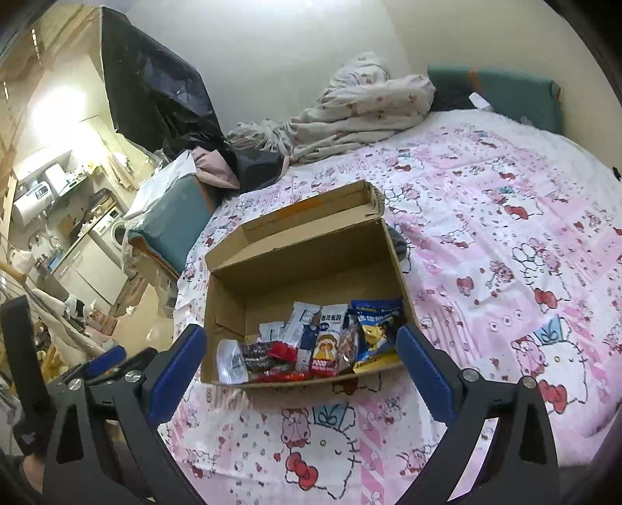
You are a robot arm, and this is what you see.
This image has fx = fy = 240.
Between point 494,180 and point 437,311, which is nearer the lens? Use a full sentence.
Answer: Looking at point 437,311 and point 494,180, what sits nearer the lens is point 437,311.
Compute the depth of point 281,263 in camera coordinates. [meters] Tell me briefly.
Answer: The distance from the camera to point 281,263 is 0.364 m.
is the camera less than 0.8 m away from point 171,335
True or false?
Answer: False
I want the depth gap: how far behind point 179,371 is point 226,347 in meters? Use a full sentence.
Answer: From the viewpoint, point 226,347 is farther than point 179,371 by approximately 0.253 m.
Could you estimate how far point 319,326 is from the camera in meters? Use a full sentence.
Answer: The distance from the camera to point 319,326 comes out to 0.332 m.
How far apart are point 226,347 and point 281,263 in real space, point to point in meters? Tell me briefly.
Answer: The straight-line distance between point 226,347 and point 281,263 is 0.156 m.
